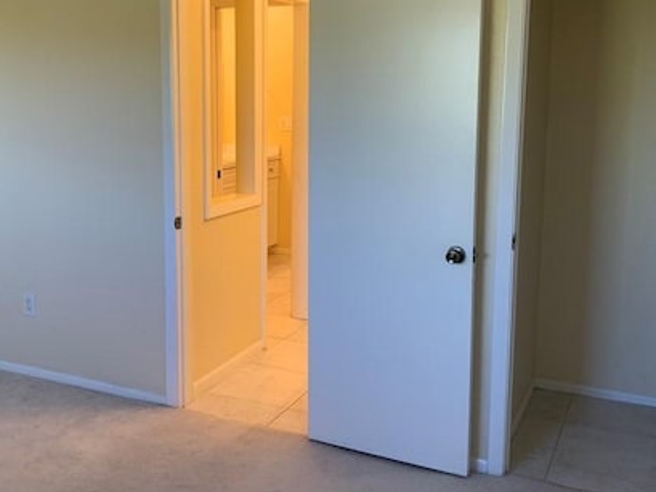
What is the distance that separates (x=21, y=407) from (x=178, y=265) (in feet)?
3.25

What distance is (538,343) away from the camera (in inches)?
154

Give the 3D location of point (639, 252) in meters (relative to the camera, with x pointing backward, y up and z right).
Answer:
(-3.67, -0.02, 1.45)

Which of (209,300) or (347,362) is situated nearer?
(347,362)

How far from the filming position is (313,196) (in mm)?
2987

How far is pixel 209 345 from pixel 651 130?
91.4 inches

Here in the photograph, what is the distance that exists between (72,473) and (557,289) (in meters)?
2.39

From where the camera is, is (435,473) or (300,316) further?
(300,316)

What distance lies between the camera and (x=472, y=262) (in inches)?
110

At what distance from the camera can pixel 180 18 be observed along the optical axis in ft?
10.4

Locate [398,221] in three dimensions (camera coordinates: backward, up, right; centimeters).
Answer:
(-285, 9, 26)

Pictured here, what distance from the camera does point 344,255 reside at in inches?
117

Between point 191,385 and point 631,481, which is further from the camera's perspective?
point 191,385

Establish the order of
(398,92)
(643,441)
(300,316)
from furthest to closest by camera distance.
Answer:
(300,316)
(643,441)
(398,92)

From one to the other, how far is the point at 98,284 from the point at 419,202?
1.67m

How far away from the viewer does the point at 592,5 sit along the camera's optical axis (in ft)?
11.6

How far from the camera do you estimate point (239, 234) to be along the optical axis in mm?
3961

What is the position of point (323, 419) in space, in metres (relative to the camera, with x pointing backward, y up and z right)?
(-3.17, -0.71, -0.02)

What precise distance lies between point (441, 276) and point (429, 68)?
76 cm

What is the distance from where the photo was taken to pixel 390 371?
3.00m

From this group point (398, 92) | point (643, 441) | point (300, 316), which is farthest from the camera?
point (300, 316)

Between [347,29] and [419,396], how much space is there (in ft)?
4.64

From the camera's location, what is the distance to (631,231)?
366 cm
